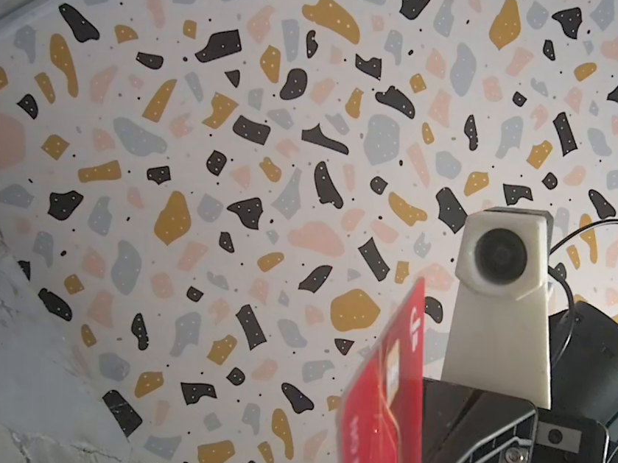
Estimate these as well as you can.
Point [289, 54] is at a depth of 64.7 cm.
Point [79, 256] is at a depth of 65.0 cm.
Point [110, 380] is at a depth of 63.8 cm.
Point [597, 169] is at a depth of 59.6 cm.
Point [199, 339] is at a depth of 64.4 cm.
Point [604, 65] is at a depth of 60.3 cm.
